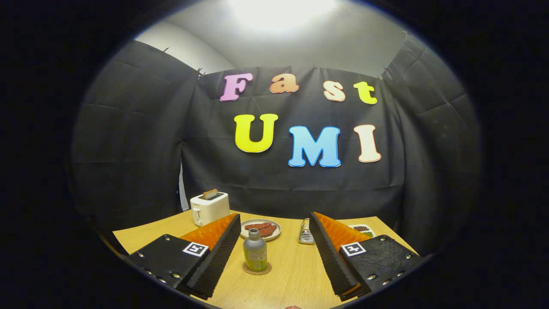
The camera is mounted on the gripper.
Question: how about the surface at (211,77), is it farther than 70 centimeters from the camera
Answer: yes

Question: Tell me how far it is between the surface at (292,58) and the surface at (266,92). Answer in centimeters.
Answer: Approximately 156.8 centimeters.

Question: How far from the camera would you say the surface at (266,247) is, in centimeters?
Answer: 27.2 centimeters, roughly.

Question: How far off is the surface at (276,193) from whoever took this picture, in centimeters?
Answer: Roughly 86.3 centimeters.

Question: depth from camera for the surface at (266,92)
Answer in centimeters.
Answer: Estimated at 97.1 centimeters.

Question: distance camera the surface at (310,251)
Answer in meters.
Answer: The depth is 0.387 meters.

